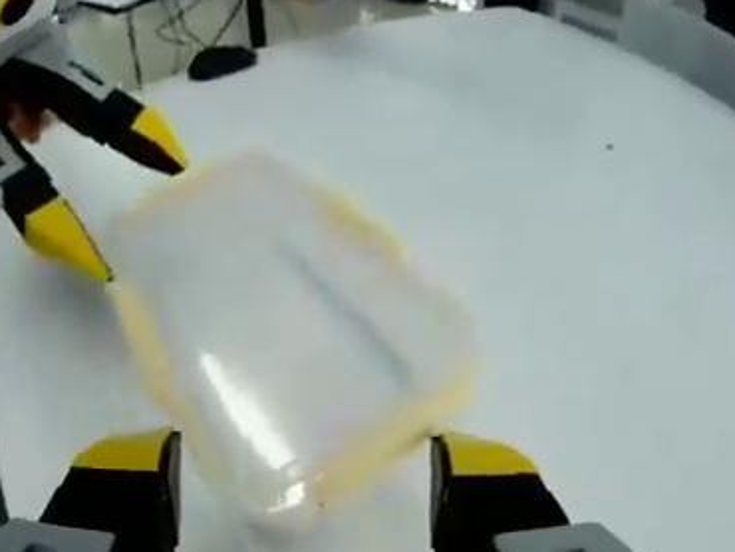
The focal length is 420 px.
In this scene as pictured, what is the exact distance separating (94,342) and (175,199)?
0.137 m

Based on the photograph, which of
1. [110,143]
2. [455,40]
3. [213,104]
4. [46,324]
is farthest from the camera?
[455,40]

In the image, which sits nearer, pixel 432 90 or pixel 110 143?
pixel 110 143

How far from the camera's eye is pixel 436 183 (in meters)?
0.324

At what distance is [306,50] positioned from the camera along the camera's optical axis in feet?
1.833

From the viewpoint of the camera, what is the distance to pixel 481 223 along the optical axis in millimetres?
294

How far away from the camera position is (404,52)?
0.555m

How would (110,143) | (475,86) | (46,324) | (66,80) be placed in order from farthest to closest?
(475,86), (46,324), (110,143), (66,80)

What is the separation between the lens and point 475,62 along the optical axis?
21.13 inches

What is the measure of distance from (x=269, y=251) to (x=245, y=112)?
22.3 cm

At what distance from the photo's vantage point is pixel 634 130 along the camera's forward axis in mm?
428

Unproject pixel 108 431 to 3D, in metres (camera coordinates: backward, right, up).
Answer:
(-0.177, -0.130, -0.084)

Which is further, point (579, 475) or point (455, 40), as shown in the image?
point (455, 40)

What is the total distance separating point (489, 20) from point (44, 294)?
0.910 metres

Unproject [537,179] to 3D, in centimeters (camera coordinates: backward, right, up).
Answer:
(-33.6, 14.9, 8.0)

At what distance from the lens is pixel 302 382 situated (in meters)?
0.206

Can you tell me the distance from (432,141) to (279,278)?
206 mm

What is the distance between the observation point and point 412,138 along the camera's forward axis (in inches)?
14.64

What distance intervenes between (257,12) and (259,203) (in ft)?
2.148

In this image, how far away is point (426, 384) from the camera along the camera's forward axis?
20.9cm

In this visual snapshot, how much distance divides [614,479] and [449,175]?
254mm

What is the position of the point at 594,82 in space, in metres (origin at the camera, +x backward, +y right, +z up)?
(-0.532, 0.364, 0.285)
